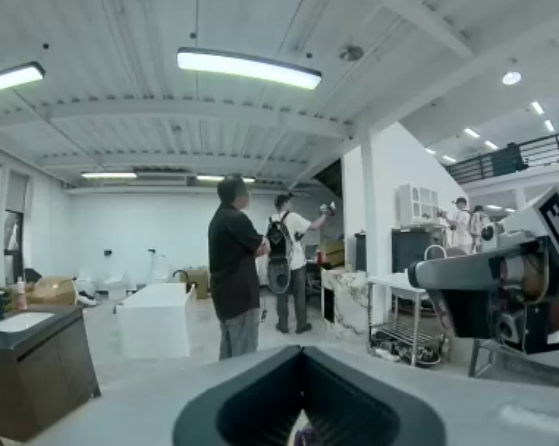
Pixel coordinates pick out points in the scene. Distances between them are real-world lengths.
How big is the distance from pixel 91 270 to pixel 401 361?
6.39 metres

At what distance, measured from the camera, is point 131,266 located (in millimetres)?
4805

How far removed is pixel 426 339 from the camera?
1.65m

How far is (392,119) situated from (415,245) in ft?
4.98

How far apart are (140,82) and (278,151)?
8.280ft

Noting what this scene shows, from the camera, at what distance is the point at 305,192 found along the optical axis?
5770mm

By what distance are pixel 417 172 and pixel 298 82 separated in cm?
335.7

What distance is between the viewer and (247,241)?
1.29 meters

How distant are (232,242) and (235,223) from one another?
0.11 m

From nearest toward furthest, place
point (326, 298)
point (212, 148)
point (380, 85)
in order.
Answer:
point (380, 85) → point (326, 298) → point (212, 148)

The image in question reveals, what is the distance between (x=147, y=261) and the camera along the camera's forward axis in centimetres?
491.0

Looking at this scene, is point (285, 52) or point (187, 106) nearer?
point (285, 52)

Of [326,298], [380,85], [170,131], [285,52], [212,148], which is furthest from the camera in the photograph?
[212,148]

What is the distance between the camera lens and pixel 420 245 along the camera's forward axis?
217.0 centimetres

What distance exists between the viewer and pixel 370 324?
214.3 centimetres

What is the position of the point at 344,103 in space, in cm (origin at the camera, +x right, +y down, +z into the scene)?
(78.4, -151.3, 254.6)

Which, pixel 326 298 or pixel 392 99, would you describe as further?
pixel 326 298

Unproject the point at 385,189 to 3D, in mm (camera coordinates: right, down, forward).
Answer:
(1306, -426, 2573)

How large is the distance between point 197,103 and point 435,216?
4.38 metres

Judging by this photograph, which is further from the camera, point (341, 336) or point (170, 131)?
point (170, 131)

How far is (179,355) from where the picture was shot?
6.575 feet

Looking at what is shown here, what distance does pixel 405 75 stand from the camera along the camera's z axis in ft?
6.23

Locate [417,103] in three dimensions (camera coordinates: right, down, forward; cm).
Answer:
(142.4, -129.4, 195.3)
